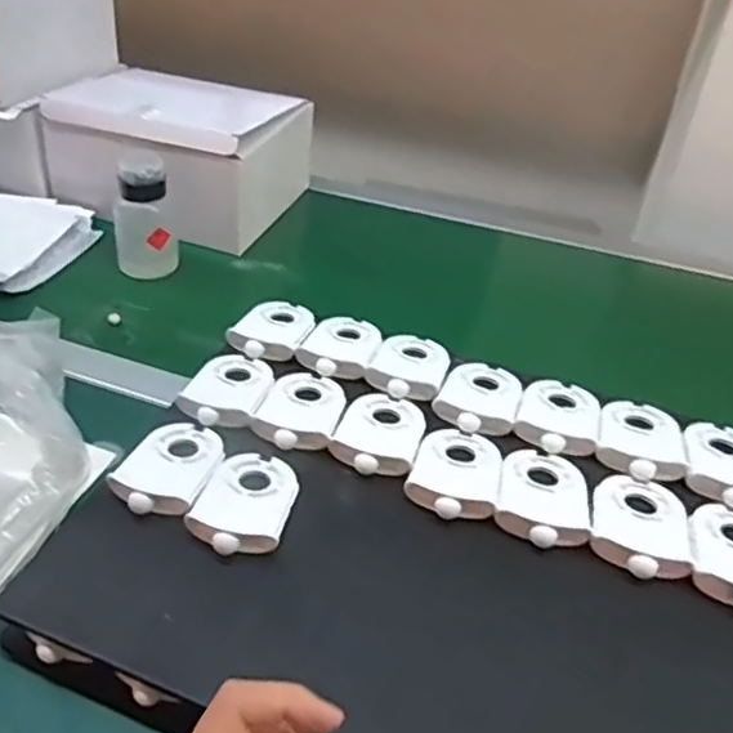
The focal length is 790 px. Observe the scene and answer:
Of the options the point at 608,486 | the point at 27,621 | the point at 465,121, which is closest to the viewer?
the point at 27,621

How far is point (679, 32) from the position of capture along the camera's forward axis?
5.039ft

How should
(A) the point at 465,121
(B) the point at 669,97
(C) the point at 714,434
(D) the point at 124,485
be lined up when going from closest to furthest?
1. (D) the point at 124,485
2. (C) the point at 714,434
3. (B) the point at 669,97
4. (A) the point at 465,121

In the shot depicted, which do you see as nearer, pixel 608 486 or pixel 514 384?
pixel 608 486

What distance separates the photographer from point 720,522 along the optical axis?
0.55 meters

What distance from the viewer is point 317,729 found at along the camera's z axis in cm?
30.2

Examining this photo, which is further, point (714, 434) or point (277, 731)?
point (714, 434)

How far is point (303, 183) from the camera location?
3.199ft

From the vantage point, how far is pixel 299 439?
1.836 ft

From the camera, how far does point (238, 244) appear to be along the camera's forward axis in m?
0.85

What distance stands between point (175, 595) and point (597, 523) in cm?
26.8

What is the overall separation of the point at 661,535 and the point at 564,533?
0.202 ft

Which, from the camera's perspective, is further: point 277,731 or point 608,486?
point 608,486

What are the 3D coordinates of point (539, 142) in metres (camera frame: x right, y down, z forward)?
(0.381, -0.505, 1.802)

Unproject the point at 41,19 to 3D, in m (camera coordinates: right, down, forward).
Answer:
(-0.352, -0.375, 0.813)

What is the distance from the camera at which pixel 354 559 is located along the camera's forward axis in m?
0.50

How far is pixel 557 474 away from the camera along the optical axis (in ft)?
1.84

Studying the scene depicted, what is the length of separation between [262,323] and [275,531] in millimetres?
237

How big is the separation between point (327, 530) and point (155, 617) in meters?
0.12

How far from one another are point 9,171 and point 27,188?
0.03m

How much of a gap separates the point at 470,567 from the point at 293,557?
11.2 cm

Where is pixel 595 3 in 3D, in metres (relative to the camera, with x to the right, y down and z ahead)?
(0.451, -0.725, 1.598)

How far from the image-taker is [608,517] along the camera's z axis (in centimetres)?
53.0
